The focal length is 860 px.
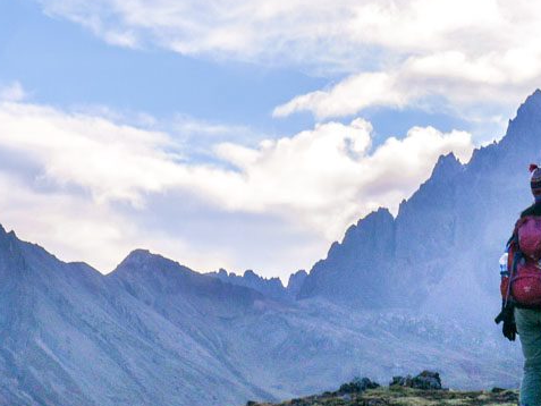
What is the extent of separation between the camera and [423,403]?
43478 mm

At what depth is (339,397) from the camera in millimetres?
48196

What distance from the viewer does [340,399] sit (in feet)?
155

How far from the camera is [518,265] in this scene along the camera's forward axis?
20616 millimetres

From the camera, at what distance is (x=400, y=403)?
43.9 meters
